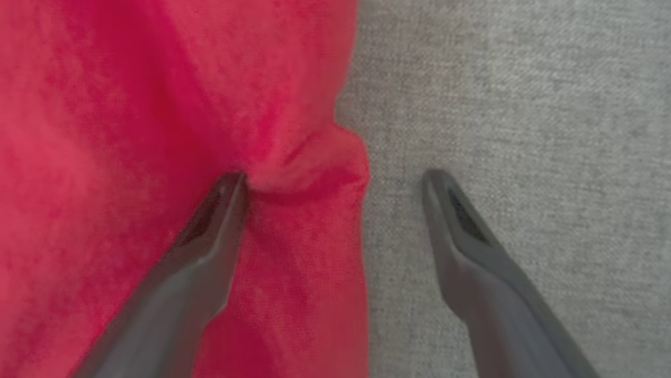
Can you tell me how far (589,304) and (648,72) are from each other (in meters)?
0.054

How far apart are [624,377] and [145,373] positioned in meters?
0.103

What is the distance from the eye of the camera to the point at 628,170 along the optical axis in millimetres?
94

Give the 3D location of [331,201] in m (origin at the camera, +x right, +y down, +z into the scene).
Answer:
(-0.001, 0.003, 0.104)

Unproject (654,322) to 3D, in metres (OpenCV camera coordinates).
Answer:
(0.073, 0.031, 0.097)

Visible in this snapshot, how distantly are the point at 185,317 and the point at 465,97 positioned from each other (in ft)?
0.238

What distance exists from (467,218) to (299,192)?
3.9 cm

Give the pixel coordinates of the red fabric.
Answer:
[44, 84]

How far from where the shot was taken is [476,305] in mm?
77

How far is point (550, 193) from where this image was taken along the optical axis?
0.097 m

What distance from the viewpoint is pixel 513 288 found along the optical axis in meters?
0.074

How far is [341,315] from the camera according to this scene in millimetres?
107

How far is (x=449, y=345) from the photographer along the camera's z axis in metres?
0.104

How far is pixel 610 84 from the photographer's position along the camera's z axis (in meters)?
0.093

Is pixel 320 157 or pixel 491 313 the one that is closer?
pixel 491 313

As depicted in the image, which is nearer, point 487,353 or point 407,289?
point 487,353

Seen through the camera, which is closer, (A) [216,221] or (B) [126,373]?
(B) [126,373]

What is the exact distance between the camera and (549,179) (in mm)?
97
